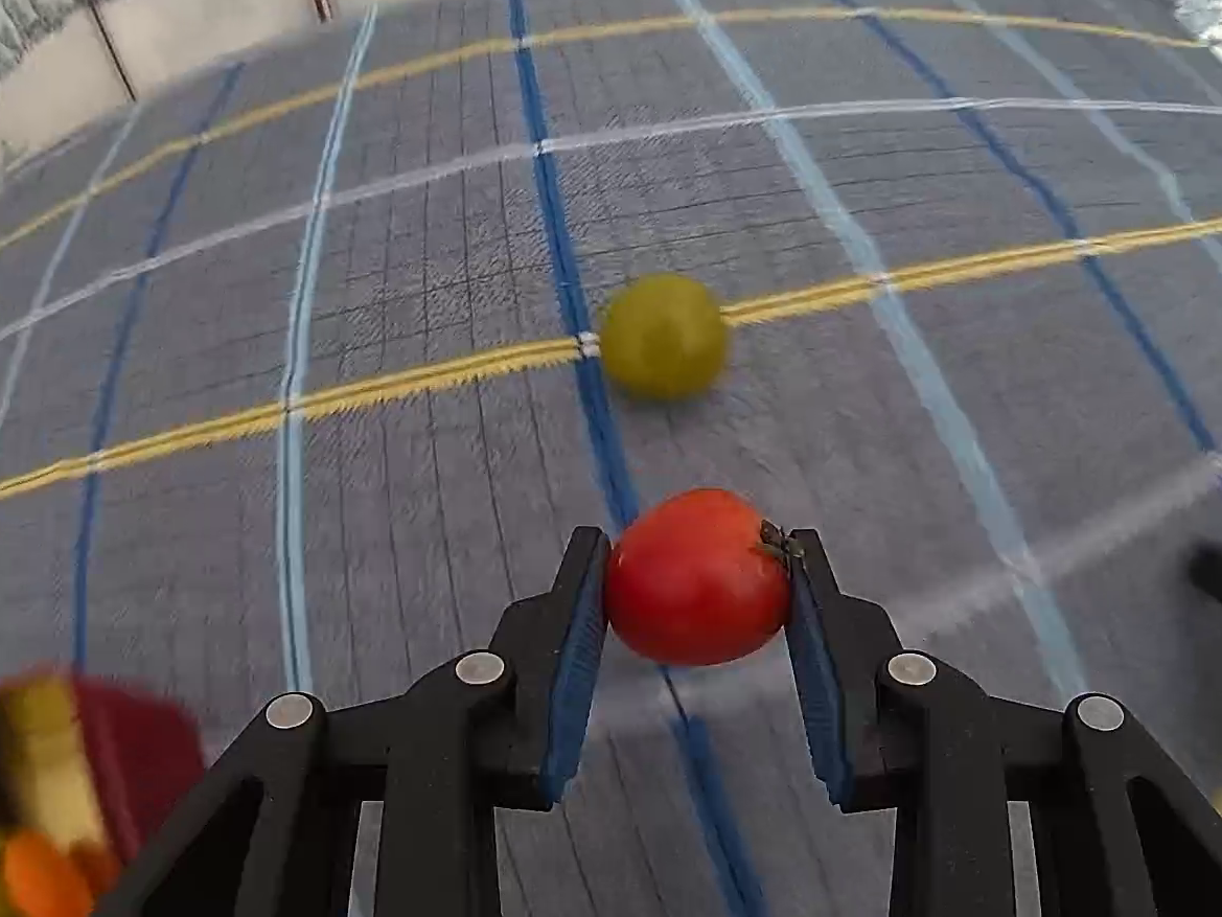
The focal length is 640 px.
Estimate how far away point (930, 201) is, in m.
0.248
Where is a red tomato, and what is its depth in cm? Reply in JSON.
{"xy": [697, 578], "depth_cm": 10.4}
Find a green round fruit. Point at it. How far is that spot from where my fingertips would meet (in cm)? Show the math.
Where the fingertips would meet: at (690, 545), depth ≈ 13.1 cm
Green round fruit: at (664, 336), depth ≈ 17.0 cm
Forward = object depth - fingertip depth = 17.0 - 13.1 = 3.9 cm
Right of the fingertips ≈ -0.7 cm
Down from the fingertips ≈ -4.6 cm
Distance = √(forward² + right² + down²) = √(3.9² + (-0.7)² + (-4.6)²) = 6.1 cm
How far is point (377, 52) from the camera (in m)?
0.321
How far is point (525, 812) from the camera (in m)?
0.127
